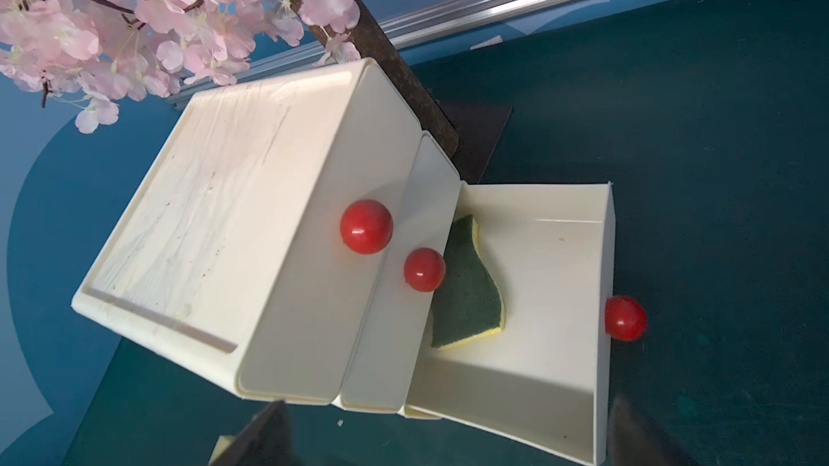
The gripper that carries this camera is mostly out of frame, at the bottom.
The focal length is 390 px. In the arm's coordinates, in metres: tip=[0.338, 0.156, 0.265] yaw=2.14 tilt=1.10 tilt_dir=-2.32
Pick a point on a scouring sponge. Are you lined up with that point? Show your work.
Scouring sponge: pixel (467, 295)
Going straight down, the gripper lands at: (583, 463)
Gap right in the picture ~ -0.082 m
Gap up in the picture ~ 0.126 m
Picture right, in the arm's axes = (cos(yaw), sin(yaw)) = (cos(2.14), sin(2.14)) = (-0.539, 0.842)
Picture up, in the arm's axes = (-sin(yaw), cos(yaw)) = (-0.842, -0.539)
Move = gap right * picture right + gap up * picture up = -0.082 * (-0.539, 0.842) + 0.126 * (-0.842, -0.539) = (-0.062, -0.137) m
New position = tip + move = (0.338, 0.156) + (-0.062, -0.137) = (0.276, 0.019) m
Distance to move = sqrt((-0.062)**2 + (-0.137)**2) = 0.150 m
Lined up (within 0.02 m)? 0.150 >= 0.02, so no
